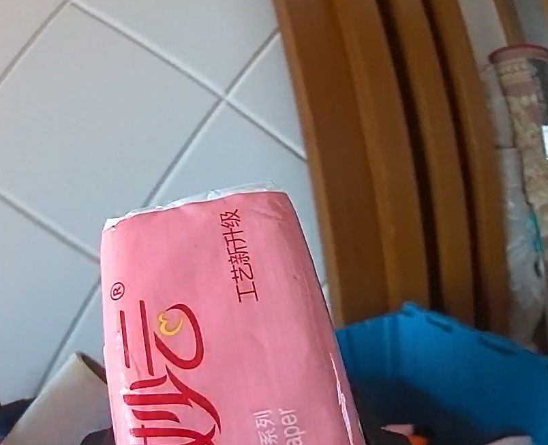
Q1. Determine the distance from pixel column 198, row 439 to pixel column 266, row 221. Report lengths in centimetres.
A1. approx. 5.3 cm

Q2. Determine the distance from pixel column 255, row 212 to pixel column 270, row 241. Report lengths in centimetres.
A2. approx. 0.9 cm

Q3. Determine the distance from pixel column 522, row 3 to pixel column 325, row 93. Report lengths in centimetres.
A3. approx. 100.6 cm

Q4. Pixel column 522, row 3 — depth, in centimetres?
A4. approx. 115.8 cm

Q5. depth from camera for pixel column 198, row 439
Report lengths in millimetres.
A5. approx. 74 mm

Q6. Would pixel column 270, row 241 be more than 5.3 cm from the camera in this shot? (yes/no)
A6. yes

